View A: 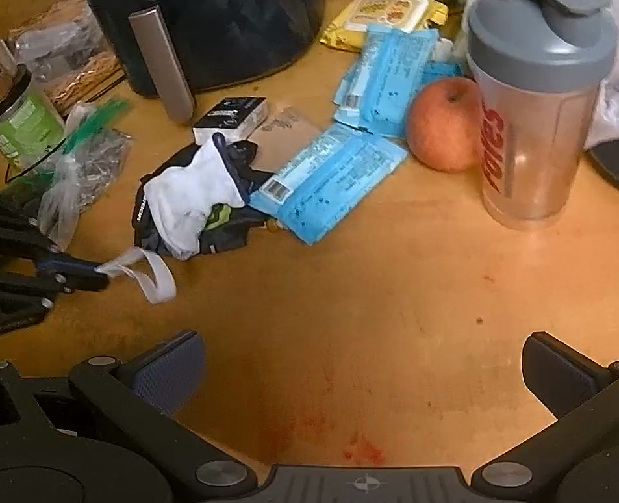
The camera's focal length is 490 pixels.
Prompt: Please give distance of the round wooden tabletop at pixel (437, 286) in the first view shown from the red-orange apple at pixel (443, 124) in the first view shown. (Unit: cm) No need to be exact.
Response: 12 cm

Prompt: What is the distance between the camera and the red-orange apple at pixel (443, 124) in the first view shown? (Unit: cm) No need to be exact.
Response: 35 cm

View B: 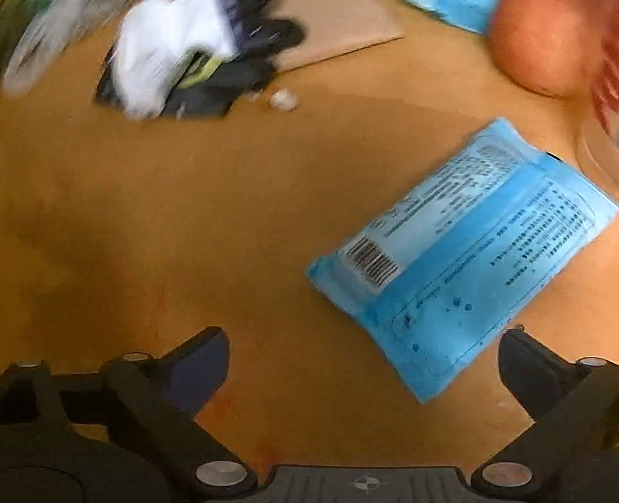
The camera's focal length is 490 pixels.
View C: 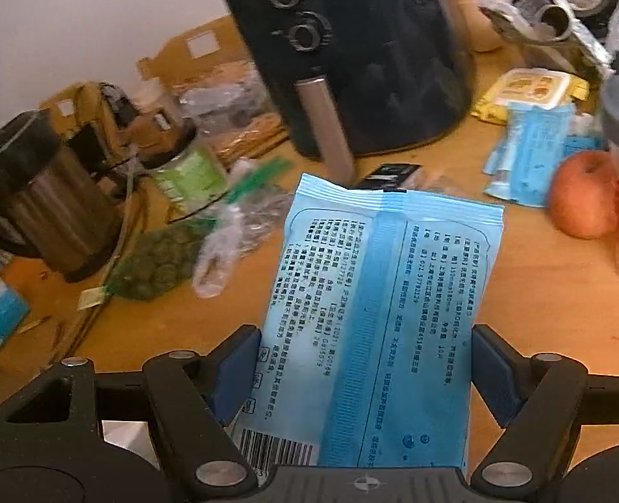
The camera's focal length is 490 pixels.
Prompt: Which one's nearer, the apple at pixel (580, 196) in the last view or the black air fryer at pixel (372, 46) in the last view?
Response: the apple

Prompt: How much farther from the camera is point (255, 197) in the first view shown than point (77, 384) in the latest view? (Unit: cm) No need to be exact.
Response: 31 cm

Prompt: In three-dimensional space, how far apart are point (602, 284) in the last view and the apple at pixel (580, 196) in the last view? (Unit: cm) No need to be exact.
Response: 8 cm

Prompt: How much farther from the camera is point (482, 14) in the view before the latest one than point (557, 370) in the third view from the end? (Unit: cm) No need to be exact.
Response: 14 cm

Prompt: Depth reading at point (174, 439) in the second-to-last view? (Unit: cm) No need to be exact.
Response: 7 cm

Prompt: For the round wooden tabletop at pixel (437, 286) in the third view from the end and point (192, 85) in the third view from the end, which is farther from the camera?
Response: point (192, 85) in the third view from the end

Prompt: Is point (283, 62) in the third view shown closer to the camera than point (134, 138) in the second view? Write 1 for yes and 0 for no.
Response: 0

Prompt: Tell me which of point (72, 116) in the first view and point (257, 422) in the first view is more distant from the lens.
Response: point (72, 116) in the first view

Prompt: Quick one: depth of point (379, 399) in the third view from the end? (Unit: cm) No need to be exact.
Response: 31 cm

